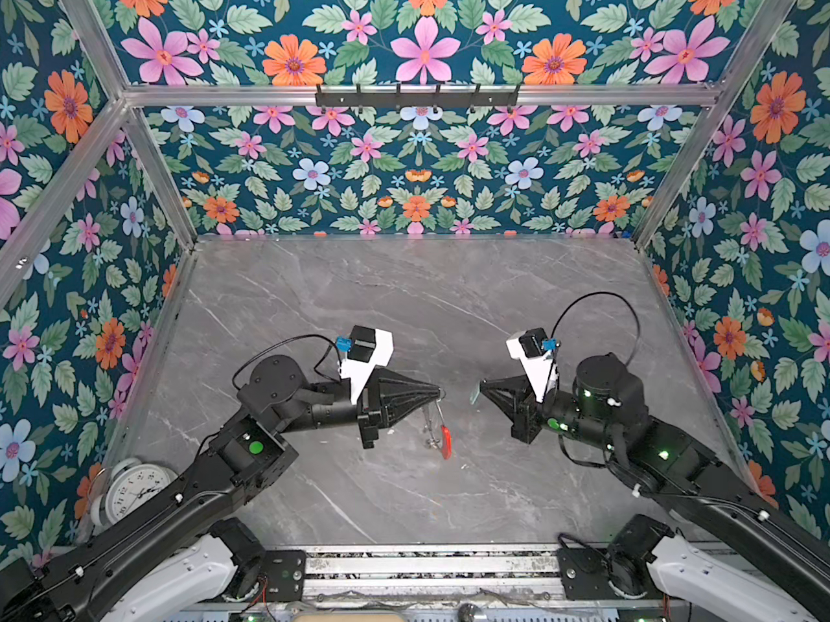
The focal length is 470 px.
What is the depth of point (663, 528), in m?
0.661
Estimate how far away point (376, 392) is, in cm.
56.1
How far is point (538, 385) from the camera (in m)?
0.657
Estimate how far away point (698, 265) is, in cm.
105.6
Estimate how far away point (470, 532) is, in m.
0.805
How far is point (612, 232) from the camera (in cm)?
126.7
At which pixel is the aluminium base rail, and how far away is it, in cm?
(535, 574), 76.7 cm
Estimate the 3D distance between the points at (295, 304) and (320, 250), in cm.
17.9
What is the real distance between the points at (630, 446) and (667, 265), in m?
0.768
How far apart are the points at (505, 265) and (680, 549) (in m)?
0.682
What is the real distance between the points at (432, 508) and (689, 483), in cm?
44.5
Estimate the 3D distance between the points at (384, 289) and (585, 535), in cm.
62.7
